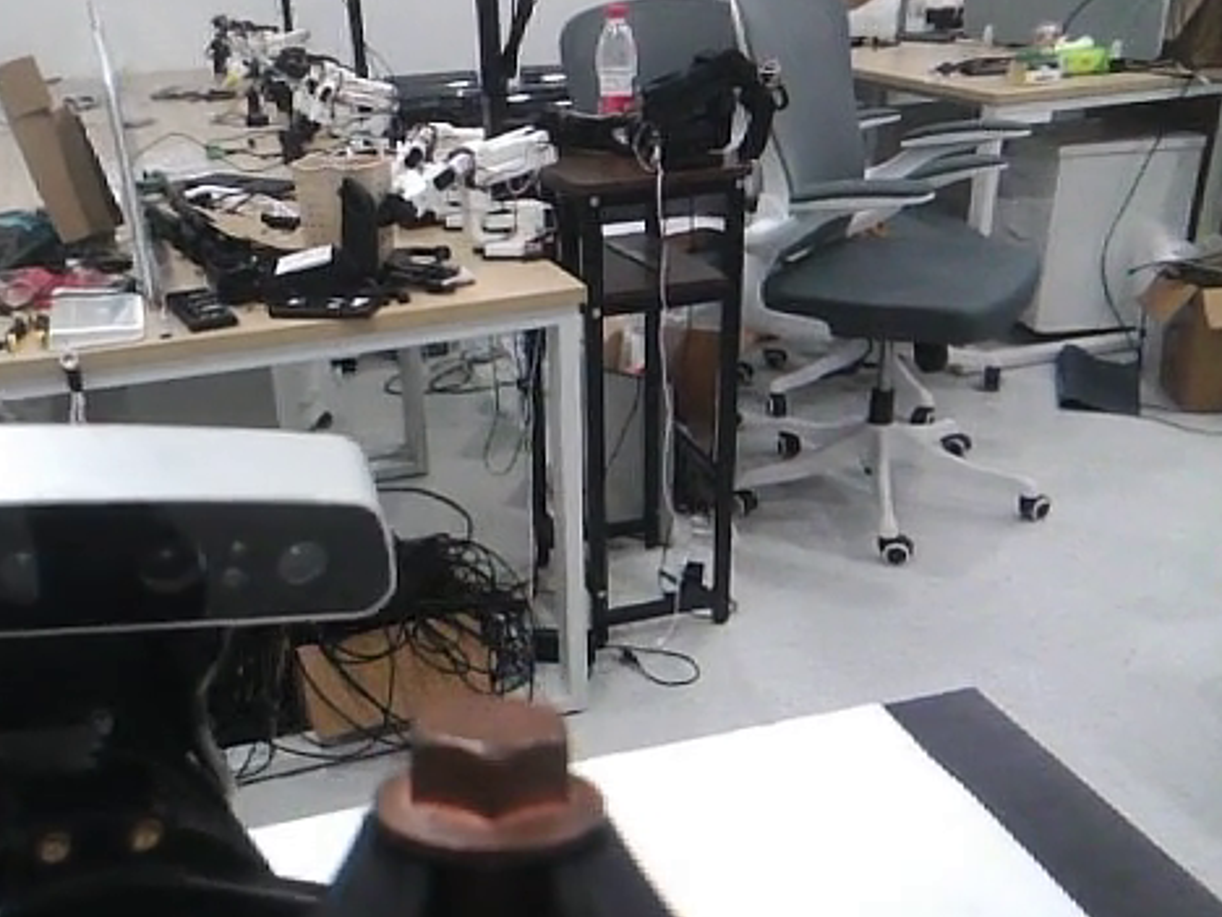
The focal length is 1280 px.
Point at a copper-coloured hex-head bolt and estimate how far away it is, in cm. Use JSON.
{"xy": [486, 785], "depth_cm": 10.5}
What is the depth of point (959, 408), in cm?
313.5
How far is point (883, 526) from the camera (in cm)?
250.4
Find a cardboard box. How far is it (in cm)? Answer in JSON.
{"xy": [50, 137], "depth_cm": 199.9}
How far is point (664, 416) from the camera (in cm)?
244.6
